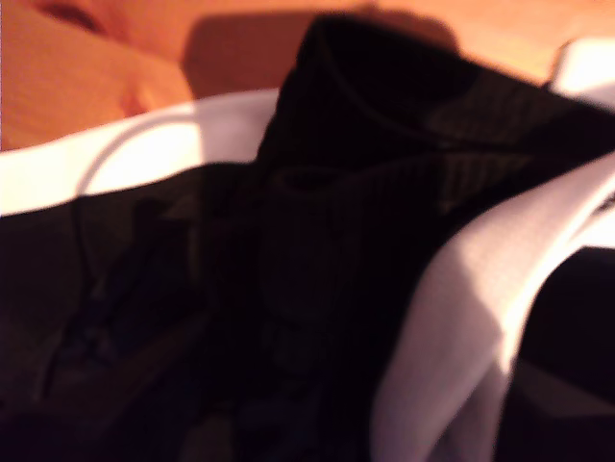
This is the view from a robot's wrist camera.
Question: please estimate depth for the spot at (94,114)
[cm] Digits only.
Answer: 17.6

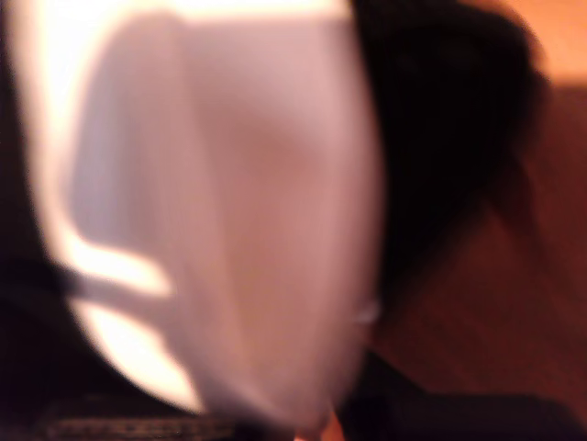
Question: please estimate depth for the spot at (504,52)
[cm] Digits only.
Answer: 11.8

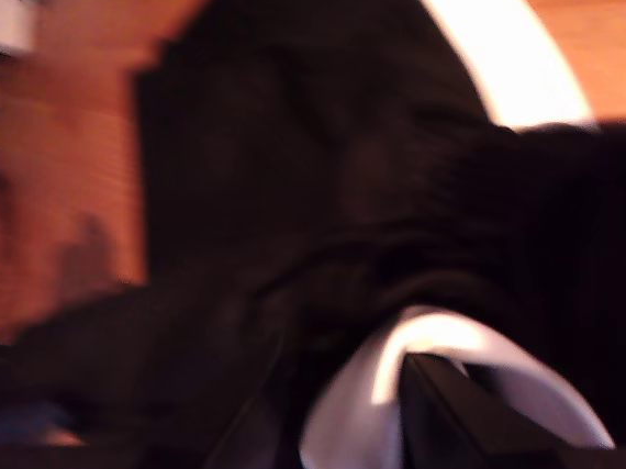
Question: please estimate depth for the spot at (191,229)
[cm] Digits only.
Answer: 30.1

